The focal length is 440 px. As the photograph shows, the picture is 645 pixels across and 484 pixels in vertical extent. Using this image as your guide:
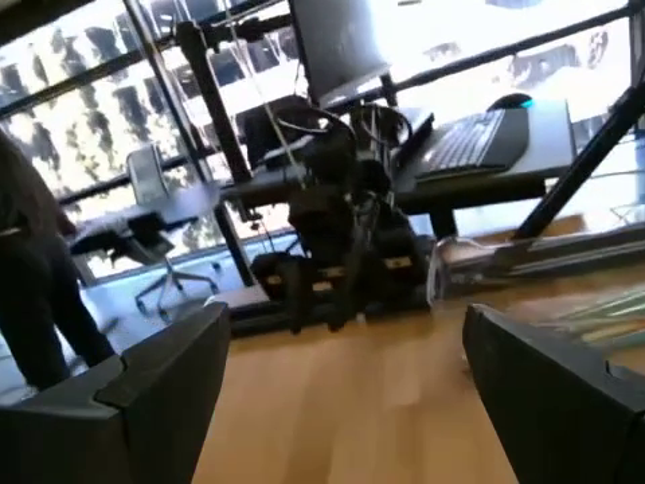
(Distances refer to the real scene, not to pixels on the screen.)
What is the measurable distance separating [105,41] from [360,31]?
2936 millimetres

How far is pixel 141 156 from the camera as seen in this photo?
9.440 ft

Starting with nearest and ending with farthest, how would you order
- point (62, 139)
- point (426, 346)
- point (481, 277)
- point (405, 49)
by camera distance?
1. point (426, 346)
2. point (481, 277)
3. point (405, 49)
4. point (62, 139)

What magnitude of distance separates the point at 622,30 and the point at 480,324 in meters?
3.779

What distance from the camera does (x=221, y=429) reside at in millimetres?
531

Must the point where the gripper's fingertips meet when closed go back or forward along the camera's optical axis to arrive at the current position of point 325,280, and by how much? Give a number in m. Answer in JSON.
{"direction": "forward", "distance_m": 0.358}

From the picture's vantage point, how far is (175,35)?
3.345 feet

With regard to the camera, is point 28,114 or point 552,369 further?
point 28,114

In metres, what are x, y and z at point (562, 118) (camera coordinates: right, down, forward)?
(0.543, -0.278, 1.004)

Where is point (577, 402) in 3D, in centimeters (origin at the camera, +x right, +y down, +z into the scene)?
(4.0, 2.5, 6.9)

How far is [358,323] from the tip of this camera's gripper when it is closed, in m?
0.551

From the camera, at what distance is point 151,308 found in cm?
319.0

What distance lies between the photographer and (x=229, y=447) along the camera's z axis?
0.499 m

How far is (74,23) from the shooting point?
3154 millimetres

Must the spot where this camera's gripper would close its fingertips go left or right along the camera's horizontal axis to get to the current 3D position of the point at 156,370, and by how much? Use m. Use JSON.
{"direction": "left", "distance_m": 0.032}

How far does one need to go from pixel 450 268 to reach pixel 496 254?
0.066 metres

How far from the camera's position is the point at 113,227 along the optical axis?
6.759ft

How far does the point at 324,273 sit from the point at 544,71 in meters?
3.349

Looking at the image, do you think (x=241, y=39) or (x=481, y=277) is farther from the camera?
(x=241, y=39)

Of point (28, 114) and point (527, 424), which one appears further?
point (28, 114)

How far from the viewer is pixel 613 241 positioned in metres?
0.604

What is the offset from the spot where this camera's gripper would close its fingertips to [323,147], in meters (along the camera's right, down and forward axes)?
(-0.005, -0.123, 0.364)

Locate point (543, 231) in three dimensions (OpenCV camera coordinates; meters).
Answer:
(0.288, -0.013, 0.578)

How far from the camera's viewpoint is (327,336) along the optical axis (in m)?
0.644

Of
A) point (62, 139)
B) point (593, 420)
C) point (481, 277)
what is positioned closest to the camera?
point (593, 420)

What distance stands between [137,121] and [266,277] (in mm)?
3413

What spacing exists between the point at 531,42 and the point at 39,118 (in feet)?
12.624
